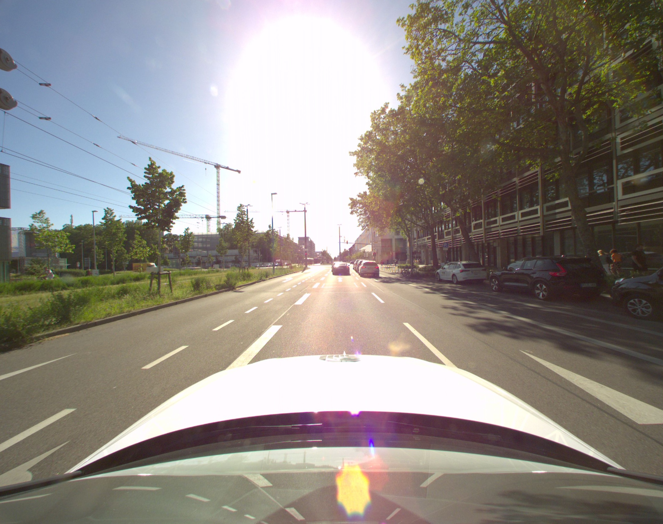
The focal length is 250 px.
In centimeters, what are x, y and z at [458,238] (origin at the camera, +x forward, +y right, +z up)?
(3303, 1626, 286)

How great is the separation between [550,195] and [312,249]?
4167 centimetres

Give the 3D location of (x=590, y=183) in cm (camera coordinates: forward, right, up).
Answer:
(1675, 1716, 516)

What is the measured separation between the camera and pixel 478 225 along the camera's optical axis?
30.1 meters

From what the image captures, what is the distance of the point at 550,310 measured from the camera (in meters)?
7.24

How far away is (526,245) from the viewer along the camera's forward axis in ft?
87.4

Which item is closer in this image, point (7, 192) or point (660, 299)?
point (660, 299)

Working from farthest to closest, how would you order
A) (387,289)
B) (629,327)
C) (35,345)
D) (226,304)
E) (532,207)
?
(532,207), (387,289), (226,304), (629,327), (35,345)

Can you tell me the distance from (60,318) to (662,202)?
934 inches

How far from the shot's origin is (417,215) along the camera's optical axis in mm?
35710

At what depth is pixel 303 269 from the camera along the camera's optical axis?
44.7 m

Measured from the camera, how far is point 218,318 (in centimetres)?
676

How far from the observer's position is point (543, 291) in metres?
9.11

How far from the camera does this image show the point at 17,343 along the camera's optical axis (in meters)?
4.58

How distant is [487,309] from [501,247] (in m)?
23.2

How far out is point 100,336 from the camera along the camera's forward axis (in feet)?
17.0

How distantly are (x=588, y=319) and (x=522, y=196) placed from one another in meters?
21.2

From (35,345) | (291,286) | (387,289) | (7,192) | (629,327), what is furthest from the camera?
(7,192)

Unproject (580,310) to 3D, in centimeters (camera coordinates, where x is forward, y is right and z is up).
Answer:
(722, 712, -145)

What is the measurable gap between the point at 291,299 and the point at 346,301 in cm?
235

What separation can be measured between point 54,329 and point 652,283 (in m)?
13.3

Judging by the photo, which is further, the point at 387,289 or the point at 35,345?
the point at 387,289
